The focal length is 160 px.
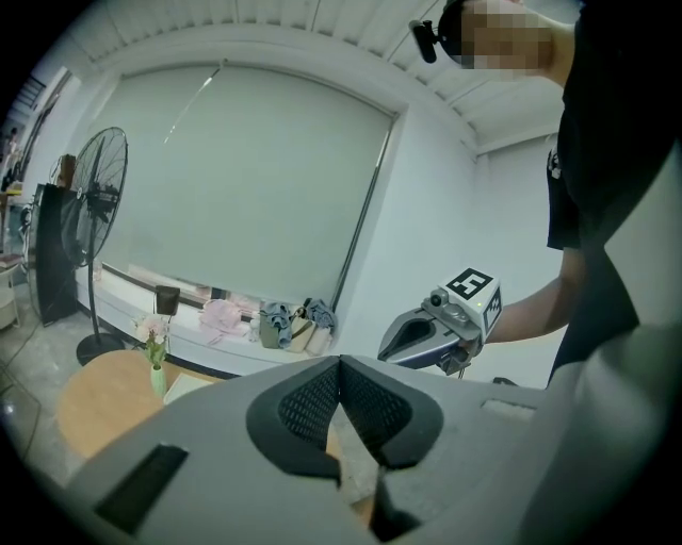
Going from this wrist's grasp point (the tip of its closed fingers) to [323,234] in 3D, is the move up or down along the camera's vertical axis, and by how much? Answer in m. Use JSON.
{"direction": "up", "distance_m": 0.354}

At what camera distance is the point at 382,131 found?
1.22 meters

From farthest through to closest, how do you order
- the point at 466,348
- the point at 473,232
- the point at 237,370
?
the point at 473,232 > the point at 237,370 > the point at 466,348

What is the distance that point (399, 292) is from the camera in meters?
1.19

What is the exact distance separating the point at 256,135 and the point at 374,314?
1.67 metres

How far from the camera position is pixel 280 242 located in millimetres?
1157

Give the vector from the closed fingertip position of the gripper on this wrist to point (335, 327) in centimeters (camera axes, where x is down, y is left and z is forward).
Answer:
(36.4, 5.0, 107.6)

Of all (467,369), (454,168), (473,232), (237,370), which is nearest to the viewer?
(237,370)

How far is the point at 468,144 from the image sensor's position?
1.23m

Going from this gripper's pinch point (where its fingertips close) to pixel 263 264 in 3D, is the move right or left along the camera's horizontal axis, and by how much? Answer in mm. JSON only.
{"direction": "left", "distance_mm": 589}

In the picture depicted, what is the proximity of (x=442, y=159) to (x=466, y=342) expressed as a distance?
5.681ft

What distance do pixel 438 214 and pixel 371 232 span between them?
2.182ft

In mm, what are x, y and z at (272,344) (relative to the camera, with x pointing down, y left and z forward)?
(483, 458, 979)

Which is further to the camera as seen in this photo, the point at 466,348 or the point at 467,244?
the point at 467,244

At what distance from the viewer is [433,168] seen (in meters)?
1.15

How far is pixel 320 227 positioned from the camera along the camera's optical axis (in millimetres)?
1227

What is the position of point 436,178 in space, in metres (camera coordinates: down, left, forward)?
(-0.831, -0.840, 1.173)

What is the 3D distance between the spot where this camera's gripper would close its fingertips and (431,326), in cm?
15.8

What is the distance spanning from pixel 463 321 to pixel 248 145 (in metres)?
1.56

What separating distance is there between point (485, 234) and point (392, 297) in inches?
45.43

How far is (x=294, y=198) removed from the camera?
3.702 ft

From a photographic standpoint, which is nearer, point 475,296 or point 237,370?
point 475,296

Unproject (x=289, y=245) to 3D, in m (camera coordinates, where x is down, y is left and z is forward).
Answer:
(-0.208, 0.390, 1.181)

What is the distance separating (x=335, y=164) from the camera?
1165mm

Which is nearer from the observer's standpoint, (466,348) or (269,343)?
(466,348)

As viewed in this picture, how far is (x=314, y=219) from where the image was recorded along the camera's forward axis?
1204 mm

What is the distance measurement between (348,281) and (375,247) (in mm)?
334
